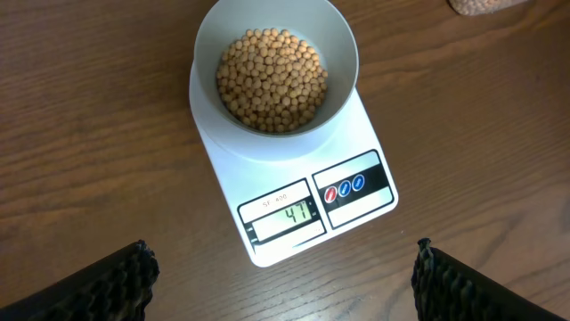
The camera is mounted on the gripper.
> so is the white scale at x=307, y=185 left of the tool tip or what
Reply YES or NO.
NO
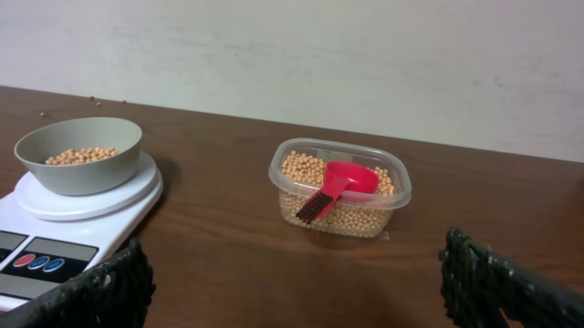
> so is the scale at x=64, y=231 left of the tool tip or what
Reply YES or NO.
YES
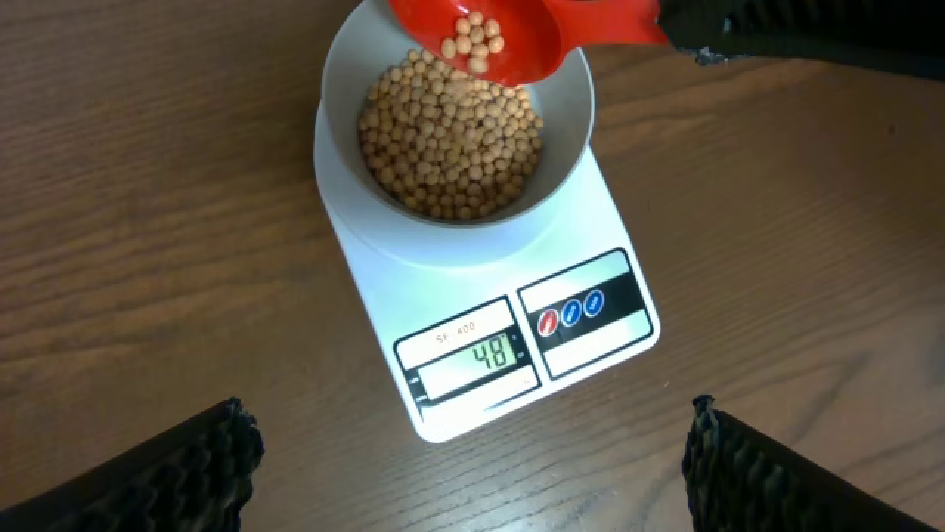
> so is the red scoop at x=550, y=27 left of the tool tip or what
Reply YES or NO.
NO
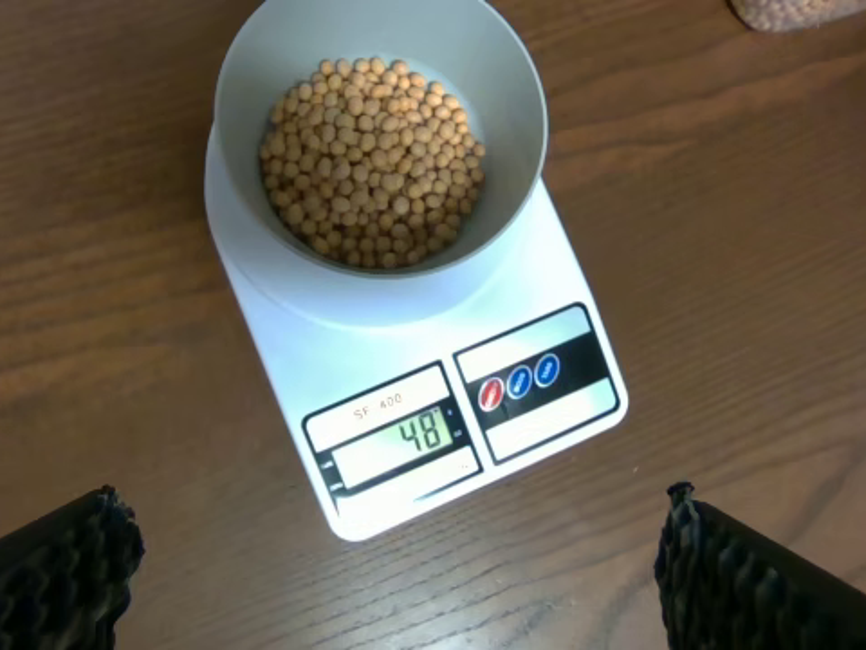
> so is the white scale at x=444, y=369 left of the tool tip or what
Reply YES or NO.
NO
